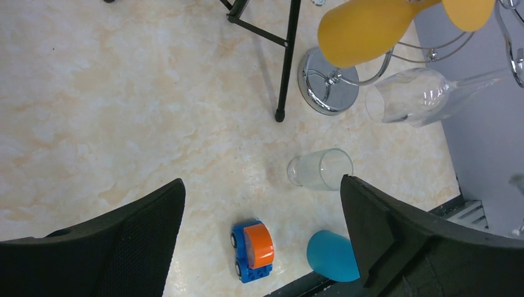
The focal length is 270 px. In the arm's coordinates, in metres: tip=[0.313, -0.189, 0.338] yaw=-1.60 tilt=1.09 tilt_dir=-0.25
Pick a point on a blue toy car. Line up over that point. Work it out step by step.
Blue toy car: at (251, 244)
Going straight down, the gripper lands at: (190, 191)
Offset right in the image ≈ 0.085 m
Offset up in the image ≈ -0.079 m
Image right, in the arm's axes = (cos(yaw), sin(yaw)) = (cos(-1.60), sin(-1.60)) = (-0.029, -1.000)
Image up, in the arm's axes = (-sin(yaw), cos(yaw)) = (1.000, -0.029)
Move = offset right · image right + offset up · image up = 0.085 · (-0.029, -1.000) + (-0.079) · (1.000, -0.029) = (-0.081, -0.083) m
Target = tip + move = (0.313, -0.189) + (-0.081, -0.083) = (0.232, -0.272) m
Length of the move = √((-0.081)² + (-0.083)²) = 0.116 m
Lined up before moving (within 0.02 m)? 0.116 ≥ 0.02, so no
